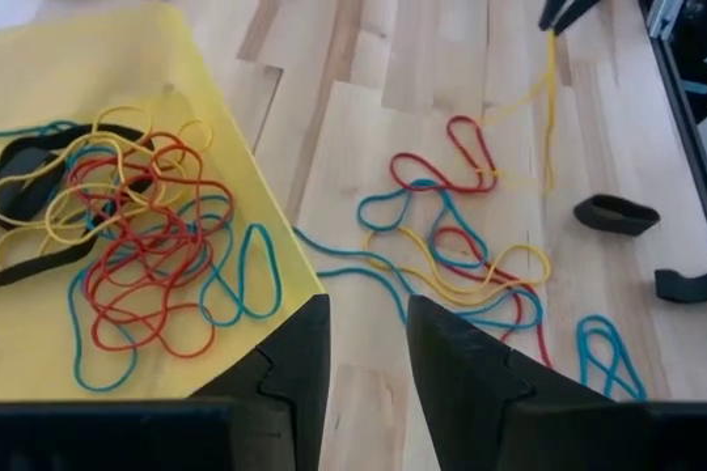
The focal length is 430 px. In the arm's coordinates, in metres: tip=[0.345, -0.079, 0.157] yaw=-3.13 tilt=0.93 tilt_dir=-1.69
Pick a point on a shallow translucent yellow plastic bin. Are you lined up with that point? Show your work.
Shallow translucent yellow plastic bin: pixel (28, 76)
Going straight down, the gripper lands at: (305, 418)
Error right in the image ≈ -0.205 m
Error up in the image ≈ 0.212 m
Image right, in the arm's axes = (cos(yaw), sin(yaw)) = (cos(-3.13), sin(-3.13)) = (-1.000, -0.012)
Image up, in the arm's axes = (-sin(yaw), cos(yaw)) = (0.012, -1.000)
Move = error right * image right + error up * image up = -0.205 * (-1.000, -0.012) + 0.212 * (0.012, -1.000) = (0.208, -0.210) m
Goal = tip + move = (0.345, -0.079) + (0.208, -0.210) = (0.553, -0.289) m
Length of the move = sqrt(0.208^2 + (-0.210)^2) = 0.296 m
Lined up (within 0.02 m)? 0.296 >= 0.02, so no
